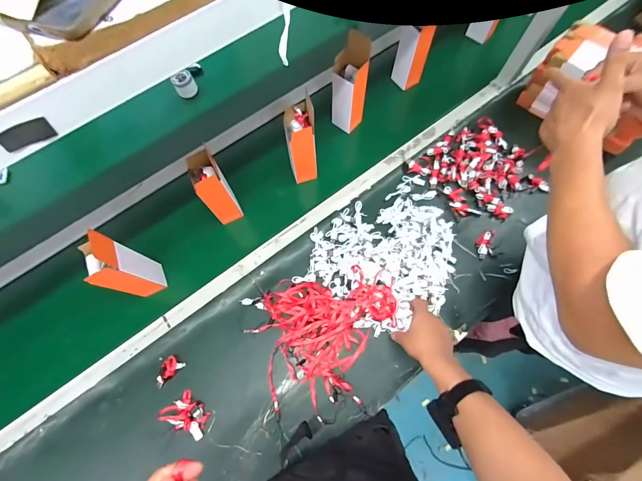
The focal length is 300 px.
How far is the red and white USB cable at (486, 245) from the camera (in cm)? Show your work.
Opposite edges: (484, 231), (484, 258)
Real size ≈ 6.3 cm
Apparent size = 258 - 231 = 27 px
Distance from the camera = focal length × real size / apparent size = 300 × 6.3 / 27 = 70.0 cm
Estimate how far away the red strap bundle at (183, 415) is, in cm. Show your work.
Opposite edges: (159, 411), (203, 436)
Real size ≈ 10.5 cm
Apparent size = √((203 - 159)² + (436 - 411)²) = 51 px
Distance from the camera = focal length × real size / apparent size = 300 × 10.5 / 51 = 61.8 cm
